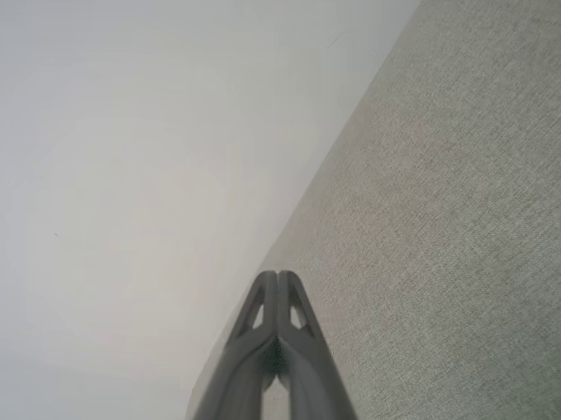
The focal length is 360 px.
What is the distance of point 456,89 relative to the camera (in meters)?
0.23

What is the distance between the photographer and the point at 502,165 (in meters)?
0.18

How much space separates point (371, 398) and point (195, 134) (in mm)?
463

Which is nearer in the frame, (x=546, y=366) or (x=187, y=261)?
(x=546, y=366)

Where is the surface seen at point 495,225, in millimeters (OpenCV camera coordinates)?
(101, 8, 170)

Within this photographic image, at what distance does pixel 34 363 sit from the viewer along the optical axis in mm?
748

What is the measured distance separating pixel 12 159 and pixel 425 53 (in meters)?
0.58

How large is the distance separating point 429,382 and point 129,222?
21.99 inches

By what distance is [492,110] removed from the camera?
19.4 centimetres

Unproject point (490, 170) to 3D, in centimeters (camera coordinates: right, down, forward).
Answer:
(10.6, -2.0, 18.2)

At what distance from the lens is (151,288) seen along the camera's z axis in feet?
2.18

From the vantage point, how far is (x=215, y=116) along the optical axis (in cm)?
55.6

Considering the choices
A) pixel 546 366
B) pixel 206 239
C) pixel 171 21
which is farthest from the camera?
pixel 206 239

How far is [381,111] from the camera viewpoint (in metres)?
0.31

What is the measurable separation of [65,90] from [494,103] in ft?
1.73

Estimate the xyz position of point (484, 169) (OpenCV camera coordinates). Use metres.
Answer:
(0.105, -0.021, 0.186)

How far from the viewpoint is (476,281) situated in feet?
0.56

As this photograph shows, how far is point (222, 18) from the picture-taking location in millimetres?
490

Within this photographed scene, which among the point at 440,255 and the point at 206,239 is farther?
the point at 206,239

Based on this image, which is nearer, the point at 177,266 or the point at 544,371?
the point at 544,371

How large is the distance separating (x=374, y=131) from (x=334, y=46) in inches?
10.74

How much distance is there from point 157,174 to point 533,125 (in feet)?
1.73

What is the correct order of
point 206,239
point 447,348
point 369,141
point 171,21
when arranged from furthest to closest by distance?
point 206,239, point 171,21, point 369,141, point 447,348
